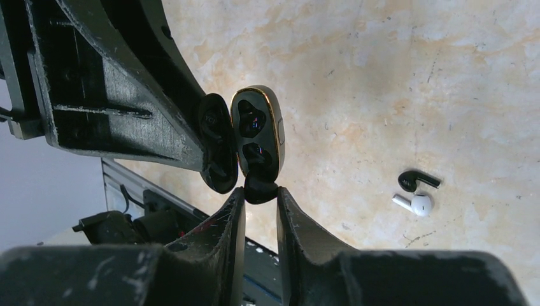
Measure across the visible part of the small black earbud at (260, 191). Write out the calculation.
True span ≈ 1.7 cm
Opposite edges: (246, 177), (269, 200)
Span in pixels = √((269 - 246)² + (200 - 177)²) = 33 px
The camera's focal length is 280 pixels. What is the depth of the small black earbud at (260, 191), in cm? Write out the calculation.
Distance from the camera = focal length · true span / span in pixels = 280 · 1.7 / 33 = 14.4 cm
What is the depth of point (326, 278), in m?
0.04
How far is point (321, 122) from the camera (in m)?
0.28
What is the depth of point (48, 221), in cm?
61.2
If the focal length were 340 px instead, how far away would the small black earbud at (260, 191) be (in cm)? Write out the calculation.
Distance from the camera = focal length · true span / span in pixels = 340 · 1.7 / 33 = 17.5 cm
